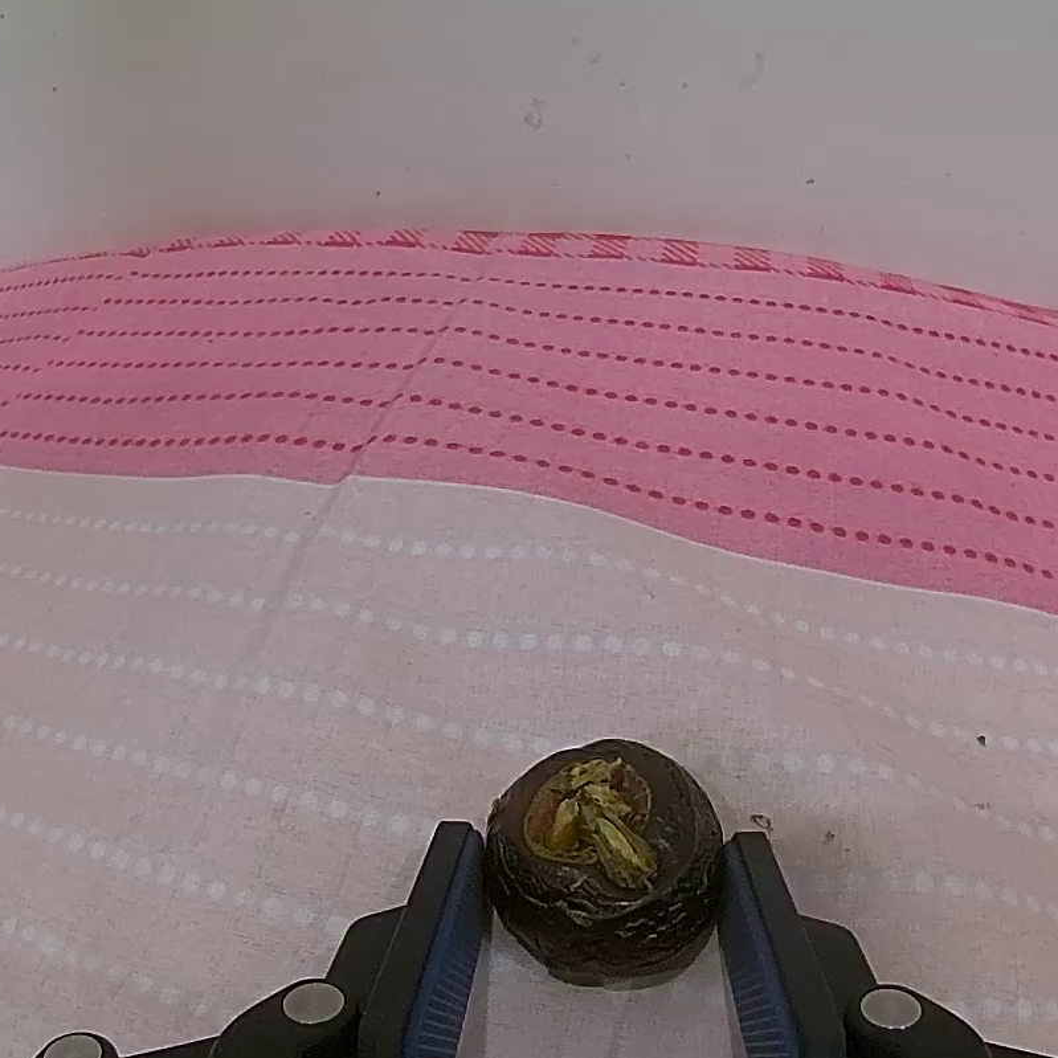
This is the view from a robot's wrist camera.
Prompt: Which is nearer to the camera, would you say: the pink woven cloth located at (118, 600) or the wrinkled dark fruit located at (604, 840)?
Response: the wrinkled dark fruit

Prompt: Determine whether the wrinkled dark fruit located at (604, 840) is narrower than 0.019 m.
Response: no

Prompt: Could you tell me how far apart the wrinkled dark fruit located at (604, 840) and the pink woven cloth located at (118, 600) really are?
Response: ~12.7 cm

